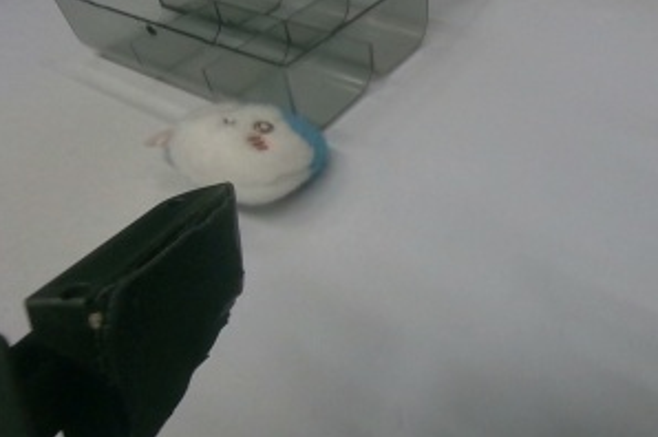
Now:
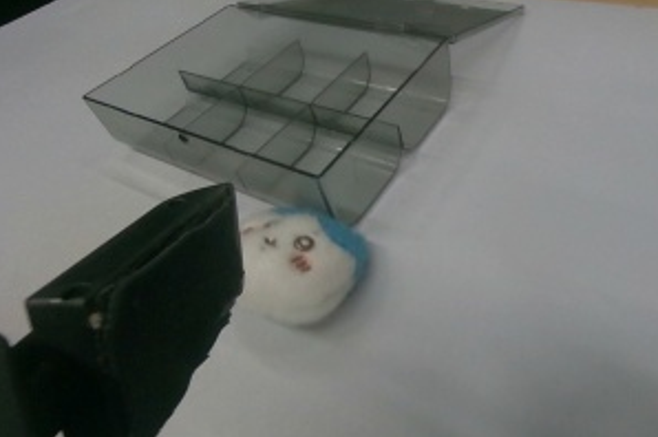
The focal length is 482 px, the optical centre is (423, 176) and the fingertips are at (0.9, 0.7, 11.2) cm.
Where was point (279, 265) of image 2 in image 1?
[235, 141]
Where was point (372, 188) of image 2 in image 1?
[338, 103]
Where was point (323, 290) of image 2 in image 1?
[278, 169]
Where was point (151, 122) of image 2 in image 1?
[119, 14]
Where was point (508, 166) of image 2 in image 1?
[476, 97]
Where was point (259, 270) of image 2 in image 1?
[214, 143]
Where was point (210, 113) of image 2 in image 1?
[183, 23]
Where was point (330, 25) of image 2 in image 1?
out of view
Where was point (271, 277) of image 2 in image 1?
[226, 150]
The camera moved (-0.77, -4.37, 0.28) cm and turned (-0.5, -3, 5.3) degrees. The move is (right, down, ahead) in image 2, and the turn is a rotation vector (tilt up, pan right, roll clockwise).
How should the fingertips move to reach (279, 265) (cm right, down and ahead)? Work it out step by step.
Same point in image 1: (235, 141)
Lens distortion: small
With the camera's turn undone = (235, 141) rotated by (0.5, 3, -5.3) degrees = (261, 154)
Parallax in y = 154 − 265 = -111 px
Pixels from centre = 154 − 176 = -22 px
Depth = (focal length × move down − pixels from centre × move ahead) ÷ parallax = (482 × (-4.37) − (-22) × 0.28) ÷ (-111) = (-2106.34 − (-6.16)) ÷ (-111) = -2100.18 ÷ (-111) = 18.9 cm
Right of the camera = (x − centre x) × depth ÷ focal length = (279 − 423) × 18.9 ÷ 482 = -5.6 cm
Down from the camera = (y − centre y) × depth ÷ focal length = (265 − 176) × 18.9 ÷ 482 = 3.5 cm
Offset = (right, down, depth) − fingertips = (-5.6, 3.5, 18.9) − (0.9, 0.7, 11.2) = (-6.5, 2.8, 7.7) cm
Is that point where the fingertips would close? no
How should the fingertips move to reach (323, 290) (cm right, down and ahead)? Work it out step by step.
Same point in image 1: (278, 169)
Lens distortion: small
With the camera's turn undone = (278, 169) rotated by (0.5, 3, -5.3) degrees = (305, 177)
Parallax in y = 177 − 290 = -113 px
Pixels from centre = 177 − 176 = 1 px
Depth = (focal length × move down − pixels from centre × move ahead) ÷ parallax = (482 × (-4.37) − 1 × 0.28) ÷ (-113) = (-2106.34 − 0.28) ÷ (-113) = -2106.62 ÷ (-113) = 18.6 cm
Right of the camera = (x − centre x) × depth ÷ focal length = (323 − 423) × 18.6 ÷ 482 = -3.9 cm
Down from the camera = (y − centre y) × depth ÷ focal length = (290 − 176) × 18.6 ÷ 482 = 4.4 cm
Offset = (right, down, depth) − fingertips = (-3.9, 4.4, 18.6) − (0.9, 0.7, 11.2) = (-4.8, 3.7, 7.4) cm
Is that point where the fingertips would close? no
